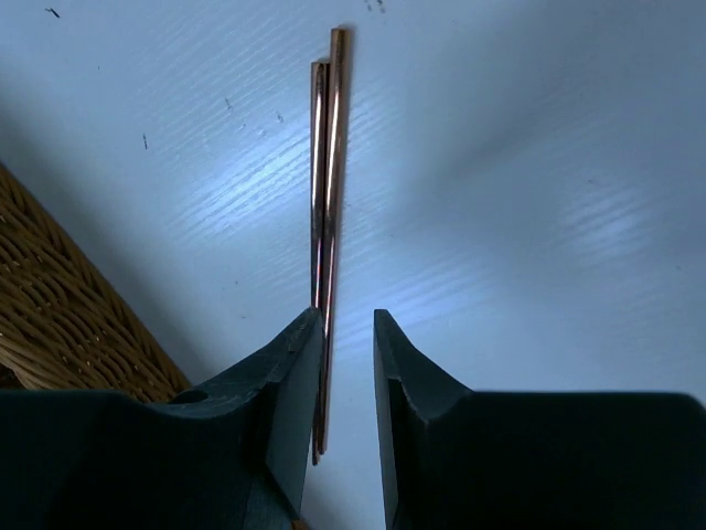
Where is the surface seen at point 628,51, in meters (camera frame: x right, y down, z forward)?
(0.092, -0.073, 0.148)

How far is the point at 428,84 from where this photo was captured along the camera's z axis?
6.49 inches

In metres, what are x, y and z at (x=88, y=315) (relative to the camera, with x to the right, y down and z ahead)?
(-0.141, 0.027, 0.221)

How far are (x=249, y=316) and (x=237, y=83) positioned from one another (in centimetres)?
11.5

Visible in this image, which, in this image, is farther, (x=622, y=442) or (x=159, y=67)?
(x=159, y=67)

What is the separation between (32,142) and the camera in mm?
207

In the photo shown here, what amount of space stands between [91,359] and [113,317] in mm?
27

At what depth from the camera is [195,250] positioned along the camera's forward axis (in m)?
0.217

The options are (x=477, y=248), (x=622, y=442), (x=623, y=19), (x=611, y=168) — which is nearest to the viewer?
(x=622, y=442)

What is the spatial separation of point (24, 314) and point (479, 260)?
0.672ft

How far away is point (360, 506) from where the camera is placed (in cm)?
28.3

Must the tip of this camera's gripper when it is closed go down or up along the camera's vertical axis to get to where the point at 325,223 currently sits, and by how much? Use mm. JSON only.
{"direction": "up", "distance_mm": 36}

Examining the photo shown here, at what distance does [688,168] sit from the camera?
0.161 m

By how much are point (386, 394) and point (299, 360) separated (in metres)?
0.028

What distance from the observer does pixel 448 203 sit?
0.184m

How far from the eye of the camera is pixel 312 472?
0.277 m

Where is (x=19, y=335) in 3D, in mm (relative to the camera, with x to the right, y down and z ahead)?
(-149, 32, 185)

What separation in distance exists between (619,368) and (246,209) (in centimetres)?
19.1

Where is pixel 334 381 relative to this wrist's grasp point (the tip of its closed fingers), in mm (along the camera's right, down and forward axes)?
(-10, 47, 90)

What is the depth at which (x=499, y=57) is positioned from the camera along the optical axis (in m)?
0.156

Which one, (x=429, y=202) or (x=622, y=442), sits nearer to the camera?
(x=622, y=442)

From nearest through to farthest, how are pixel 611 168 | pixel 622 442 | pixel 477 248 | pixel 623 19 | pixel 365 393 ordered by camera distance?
pixel 622 442 → pixel 623 19 → pixel 611 168 → pixel 477 248 → pixel 365 393

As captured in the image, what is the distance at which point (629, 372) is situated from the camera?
0.204 metres

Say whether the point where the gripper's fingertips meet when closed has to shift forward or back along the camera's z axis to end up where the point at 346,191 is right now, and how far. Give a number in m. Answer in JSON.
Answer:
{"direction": "forward", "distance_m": 0.040}

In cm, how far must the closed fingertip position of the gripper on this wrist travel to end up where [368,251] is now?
5.7

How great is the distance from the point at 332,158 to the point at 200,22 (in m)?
0.074

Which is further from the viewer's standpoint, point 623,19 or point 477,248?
point 477,248
